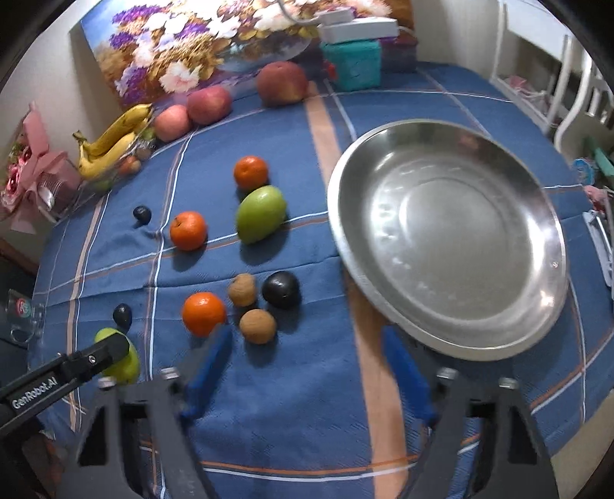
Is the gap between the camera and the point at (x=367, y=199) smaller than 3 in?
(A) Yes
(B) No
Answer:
(B) No
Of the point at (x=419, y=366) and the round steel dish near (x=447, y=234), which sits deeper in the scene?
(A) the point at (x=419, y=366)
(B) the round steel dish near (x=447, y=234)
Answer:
(B) the round steel dish near (x=447, y=234)
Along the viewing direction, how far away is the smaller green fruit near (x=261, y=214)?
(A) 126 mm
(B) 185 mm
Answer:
(B) 185 mm
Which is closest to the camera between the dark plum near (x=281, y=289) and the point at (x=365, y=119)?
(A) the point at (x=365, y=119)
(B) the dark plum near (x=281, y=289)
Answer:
(B) the dark plum near (x=281, y=289)
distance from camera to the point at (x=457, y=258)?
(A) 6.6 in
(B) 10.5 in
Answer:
(A) 6.6 in
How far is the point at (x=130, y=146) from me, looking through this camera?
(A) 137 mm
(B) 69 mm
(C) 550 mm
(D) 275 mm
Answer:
(D) 275 mm
